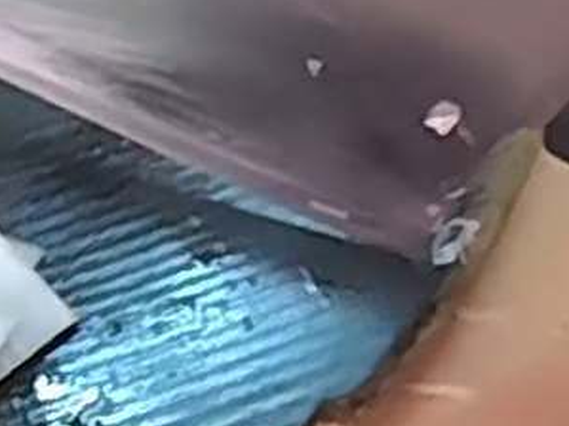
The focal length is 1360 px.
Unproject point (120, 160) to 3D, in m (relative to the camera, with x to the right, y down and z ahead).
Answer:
(-0.032, -0.010, 0.267)

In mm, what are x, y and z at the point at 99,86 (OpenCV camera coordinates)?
(-33, -23, 247)

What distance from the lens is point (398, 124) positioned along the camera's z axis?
9.13 inches

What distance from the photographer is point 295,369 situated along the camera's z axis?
0.254m

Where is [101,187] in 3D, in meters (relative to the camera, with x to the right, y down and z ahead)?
(-0.036, -0.005, 0.266)

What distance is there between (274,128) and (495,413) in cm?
9.3

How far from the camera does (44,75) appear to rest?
0.817 feet

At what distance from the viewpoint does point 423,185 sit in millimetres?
242

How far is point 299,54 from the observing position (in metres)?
0.226

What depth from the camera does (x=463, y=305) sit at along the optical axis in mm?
301

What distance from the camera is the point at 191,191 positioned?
266 mm

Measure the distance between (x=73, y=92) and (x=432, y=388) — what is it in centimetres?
10.1

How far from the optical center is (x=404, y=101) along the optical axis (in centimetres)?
22.8

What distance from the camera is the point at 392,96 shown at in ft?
0.749
